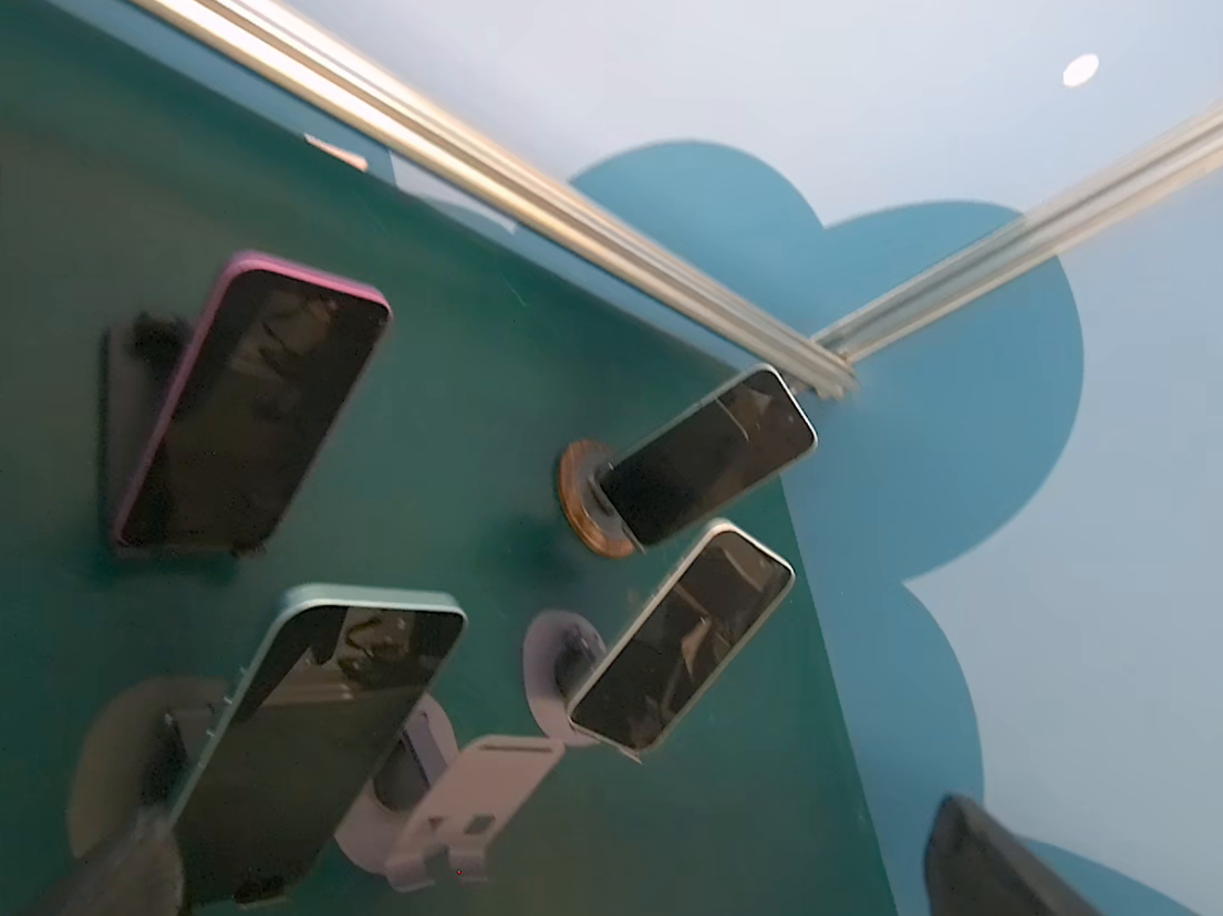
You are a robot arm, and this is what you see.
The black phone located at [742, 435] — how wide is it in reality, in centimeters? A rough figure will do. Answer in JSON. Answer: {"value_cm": 7}
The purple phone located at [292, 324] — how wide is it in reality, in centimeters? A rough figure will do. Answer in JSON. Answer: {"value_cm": 7}
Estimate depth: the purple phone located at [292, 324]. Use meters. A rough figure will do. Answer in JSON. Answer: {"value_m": 0.29}
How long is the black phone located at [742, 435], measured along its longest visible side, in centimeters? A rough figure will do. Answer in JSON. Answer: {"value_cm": 14}
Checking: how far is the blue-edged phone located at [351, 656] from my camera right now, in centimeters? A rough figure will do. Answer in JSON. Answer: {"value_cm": 24}
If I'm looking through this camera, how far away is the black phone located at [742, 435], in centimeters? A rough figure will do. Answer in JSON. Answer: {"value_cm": 50}
